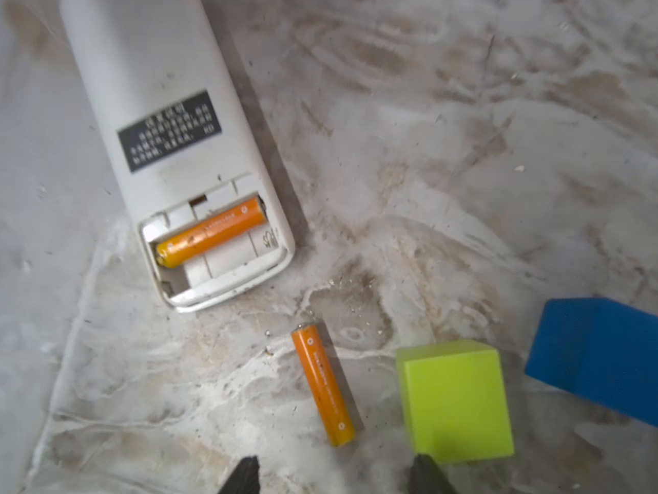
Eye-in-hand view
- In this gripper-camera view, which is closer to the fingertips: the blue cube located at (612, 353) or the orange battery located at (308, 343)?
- The orange battery.
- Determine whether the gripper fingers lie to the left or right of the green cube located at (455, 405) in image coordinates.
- Left.
